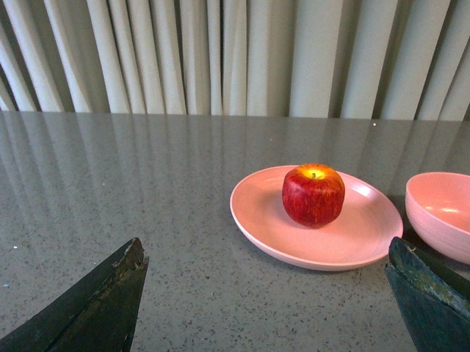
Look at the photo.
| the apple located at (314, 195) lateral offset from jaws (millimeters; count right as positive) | 76 |
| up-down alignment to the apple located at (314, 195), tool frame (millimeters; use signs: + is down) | 100 |
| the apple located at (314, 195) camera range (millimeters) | 310 |
